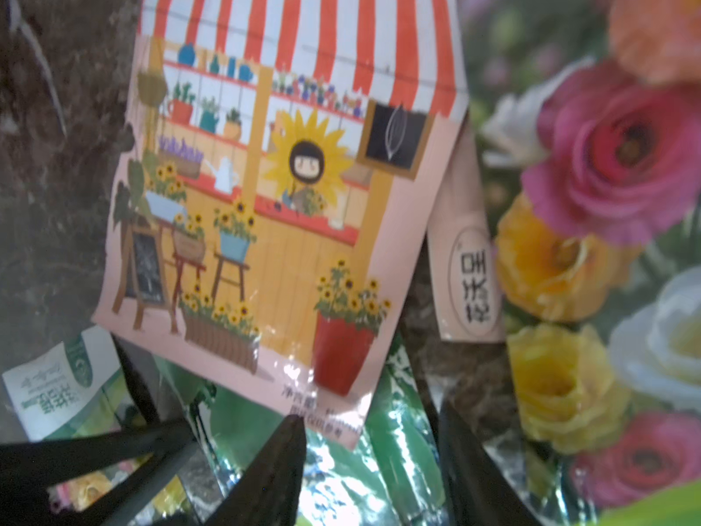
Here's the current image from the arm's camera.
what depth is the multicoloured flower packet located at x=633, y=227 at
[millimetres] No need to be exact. about 59 millimetres
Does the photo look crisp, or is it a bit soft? It looks a bit soft and slightly blurry.
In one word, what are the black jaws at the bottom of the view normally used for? gripping
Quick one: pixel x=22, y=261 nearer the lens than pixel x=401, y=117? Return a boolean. false
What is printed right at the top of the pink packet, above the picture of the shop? a red and white striped awning
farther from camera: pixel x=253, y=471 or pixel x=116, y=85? pixel x=116, y=85
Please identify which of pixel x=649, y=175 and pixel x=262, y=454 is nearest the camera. pixel x=649, y=175
